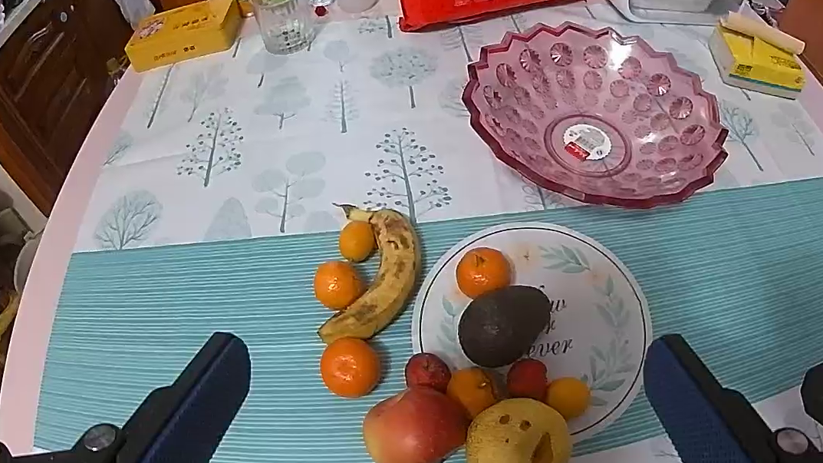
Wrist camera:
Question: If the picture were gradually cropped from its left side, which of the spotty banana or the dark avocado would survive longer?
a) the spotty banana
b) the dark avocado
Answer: b

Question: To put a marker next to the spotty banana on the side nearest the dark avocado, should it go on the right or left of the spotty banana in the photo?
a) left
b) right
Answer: b

